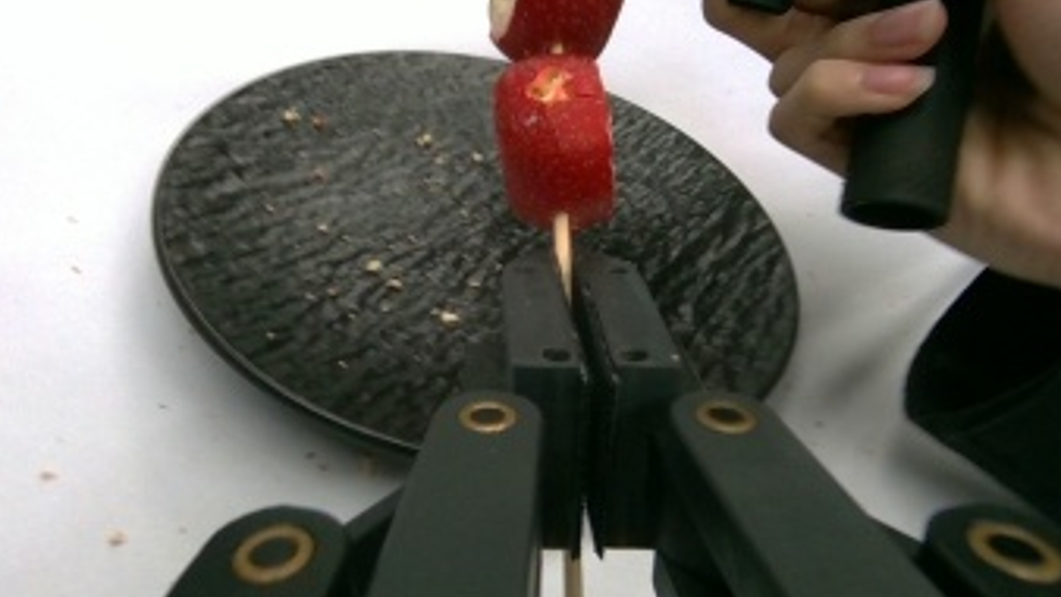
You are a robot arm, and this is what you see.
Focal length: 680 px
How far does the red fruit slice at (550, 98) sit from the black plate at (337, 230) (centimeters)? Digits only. 13.1
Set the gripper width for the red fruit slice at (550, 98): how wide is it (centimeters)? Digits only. 1.8
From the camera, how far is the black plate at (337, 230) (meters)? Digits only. 0.219
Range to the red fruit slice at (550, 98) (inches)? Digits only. 4.0
